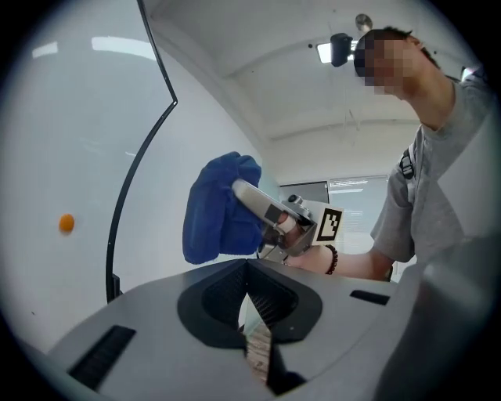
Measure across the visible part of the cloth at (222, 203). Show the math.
Real span ≈ 13.6 cm
Edge pixels: (222, 155), (222, 253)
Apparent span = 253 - 155 = 98 px
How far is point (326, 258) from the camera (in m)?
0.204
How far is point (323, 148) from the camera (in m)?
2.029
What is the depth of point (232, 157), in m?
0.157
